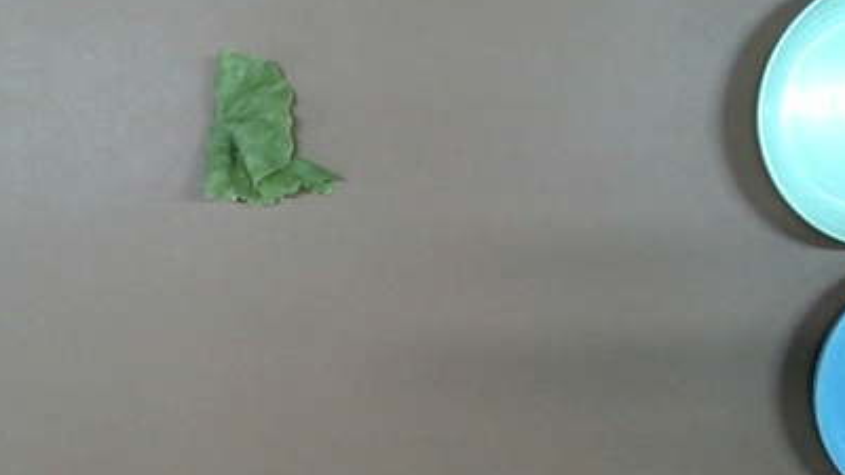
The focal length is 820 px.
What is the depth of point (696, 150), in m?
0.61
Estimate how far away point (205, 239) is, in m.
0.62
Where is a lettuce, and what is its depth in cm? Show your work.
Pixel: (263, 134)
Opposite edges: (267, 206), (284, 72)
Size in the image = √((284 - 267)² + (206 - 72)²) = 135 px
Actual size ≈ 9.9 cm
Distance from the camera = focal length · actual size / size in the image = 820 · 9.9 / 135 = 60.1 cm
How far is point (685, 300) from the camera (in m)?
0.61
